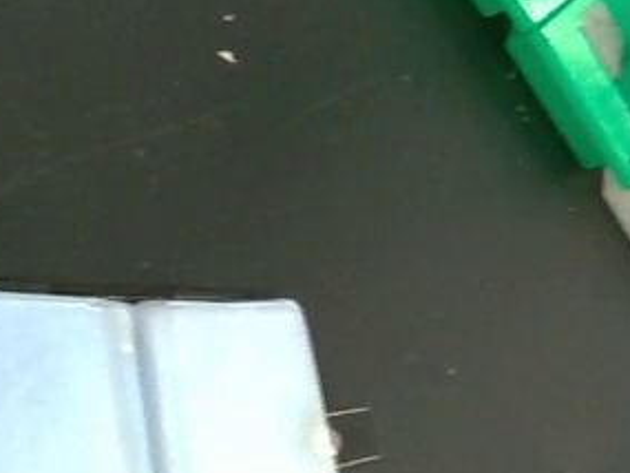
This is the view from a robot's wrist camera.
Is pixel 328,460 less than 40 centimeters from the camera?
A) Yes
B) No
A
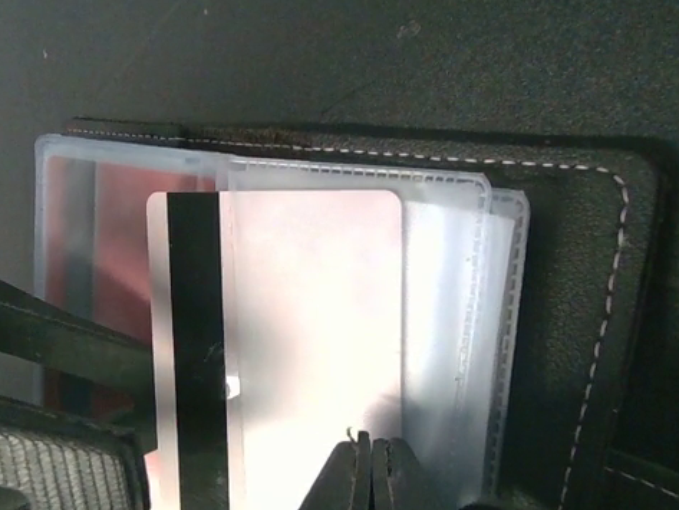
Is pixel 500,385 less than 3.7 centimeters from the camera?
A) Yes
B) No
B
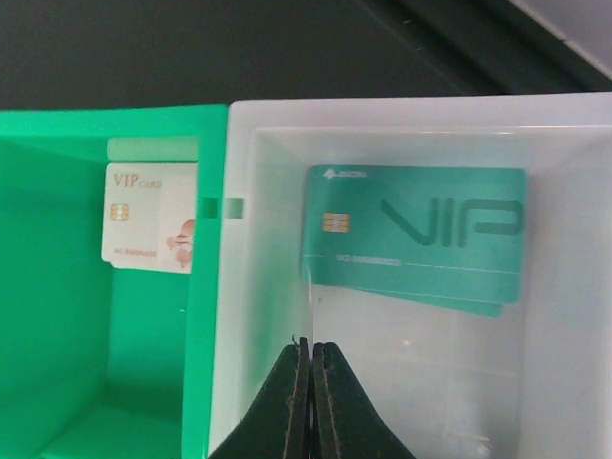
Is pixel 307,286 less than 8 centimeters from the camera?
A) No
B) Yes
A
